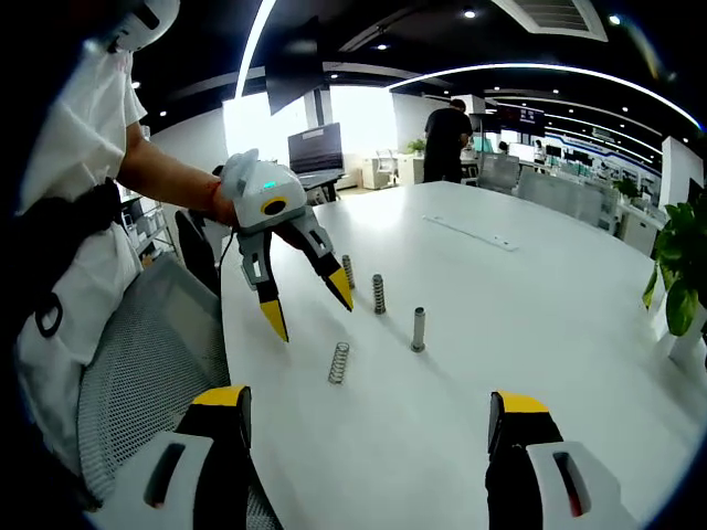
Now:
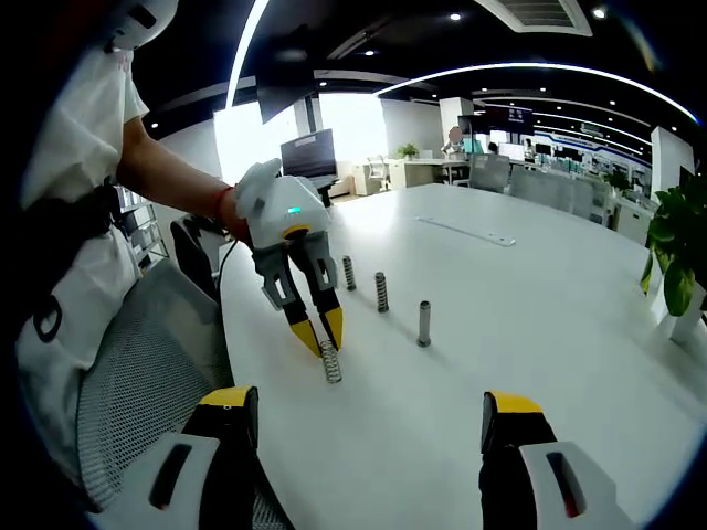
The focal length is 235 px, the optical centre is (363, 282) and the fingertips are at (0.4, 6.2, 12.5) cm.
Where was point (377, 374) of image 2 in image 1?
[370, 378]
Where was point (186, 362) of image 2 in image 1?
[184, 356]
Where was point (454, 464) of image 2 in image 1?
[450, 469]
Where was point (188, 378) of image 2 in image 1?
[186, 371]
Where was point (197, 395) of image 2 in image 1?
[195, 389]
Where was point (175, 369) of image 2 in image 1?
[173, 363]
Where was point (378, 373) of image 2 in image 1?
[372, 377]
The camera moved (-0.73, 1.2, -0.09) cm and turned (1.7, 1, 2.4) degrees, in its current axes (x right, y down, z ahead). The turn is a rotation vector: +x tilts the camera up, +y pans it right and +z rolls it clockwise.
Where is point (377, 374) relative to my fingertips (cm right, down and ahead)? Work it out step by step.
Match in image 1: (370, 378)
Lens distortion: small
Corrected for the turn = (370, 378) rotated by (-1.7, -1, -2.4) degrees = (370, 386)
Shift in y = 386 - 374 = 12 px
Pixels from centre = 386 - 282 = 104 px
Depth = (focal length · move down - pixels from centre · move ahead) / shift = (235 · 1.2 - 104 · (-0.09)) / 12 = (282 - (-9.36)) / 12 = 291.36 / 12 = 24.3 cm
Right of the camera ≈ 1.5 cm
Down from the camera ≈ 10.1 cm
From the fingertips = (right, down, depth) - fingertips = (1.5, 10.1, 24.3) - (0.4, 6.2, 12.5) = (1.1, 3.9, 11.8) cm
Between the fingers? no
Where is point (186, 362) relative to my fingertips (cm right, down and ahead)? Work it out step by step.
Match in image 1: (184, 356)
Lens distortion: too large to triangulate
Depth by eye ≈ 23.2 cm
Right of the camera ≈ -23.5 cm
Down from the camera ≈ 10.7 cm
From the fingertips = (right, down, depth) - fingertips = (-23.5, 10.7, 23.2) - (0.4, 6.2, 12.5) = (-23.9, 4.5, 10.7) cm
Between the fingers? no
